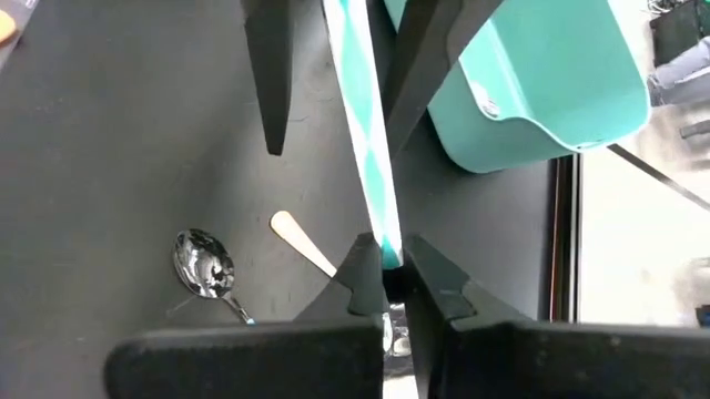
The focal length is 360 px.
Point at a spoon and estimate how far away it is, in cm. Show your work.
Location: (203, 264)
Edges: (191, 290), (233, 269)
Span in the image = √((233 - 191)² + (290 - 269)²) = 47 px
Physical span ≈ 3.1 cm
Depth = focal length × physical span / span in the image = 360 × 3.1 / 47 = 23.7 cm
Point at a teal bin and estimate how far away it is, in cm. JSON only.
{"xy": [540, 99], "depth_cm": 42.9}
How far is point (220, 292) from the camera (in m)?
0.252
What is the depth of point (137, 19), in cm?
27.3
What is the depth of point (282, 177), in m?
0.293
